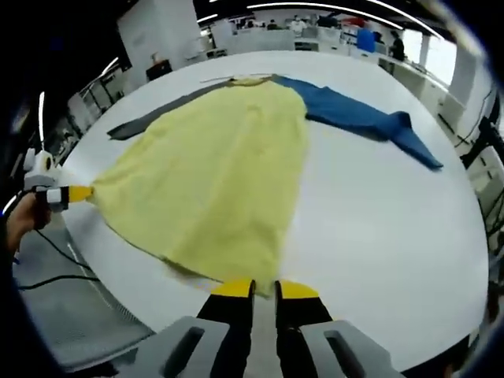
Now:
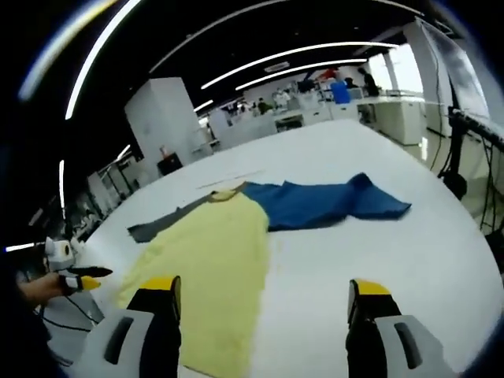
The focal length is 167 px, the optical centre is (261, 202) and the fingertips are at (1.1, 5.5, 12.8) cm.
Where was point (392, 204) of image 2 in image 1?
[428, 155]
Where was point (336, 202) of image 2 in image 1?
[381, 122]
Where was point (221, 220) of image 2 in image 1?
[247, 100]
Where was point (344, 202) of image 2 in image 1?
[389, 126]
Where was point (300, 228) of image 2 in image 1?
[342, 128]
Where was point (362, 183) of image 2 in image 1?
[405, 121]
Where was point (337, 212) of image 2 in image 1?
[382, 130]
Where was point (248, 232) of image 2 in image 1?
[284, 113]
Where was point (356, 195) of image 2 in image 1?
[399, 127]
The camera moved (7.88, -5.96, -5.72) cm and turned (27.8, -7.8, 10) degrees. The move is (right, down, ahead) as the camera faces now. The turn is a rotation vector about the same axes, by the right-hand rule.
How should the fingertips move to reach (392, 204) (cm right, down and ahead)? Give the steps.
Same point in image 1: (428, 155)
Lens distortion: too large to triangulate
Estimated depth: about 21.2 cm
Right of the camera: about 21.5 cm
Down from the camera: about 0.2 cm
Offset = (right, down, depth) - fingertips = (21.5, 0.2, 21.2) - (1.1, 5.5, 12.8) = (20.4, -5.3, 8.4) cm
Between the fingers? no
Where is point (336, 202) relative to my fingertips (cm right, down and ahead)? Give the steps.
Same point in image 1: (381, 122)
Lens distortion: too large to triangulate
Estimated depth: about 26.4 cm
Right of the camera: about 12.8 cm
Down from the camera: about 0.0 cm
Offset = (right, down, depth) - fingertips = (12.8, 0.0, 26.4) - (1.1, 5.5, 12.8) = (11.7, -5.5, 13.6) cm
Between the fingers? no
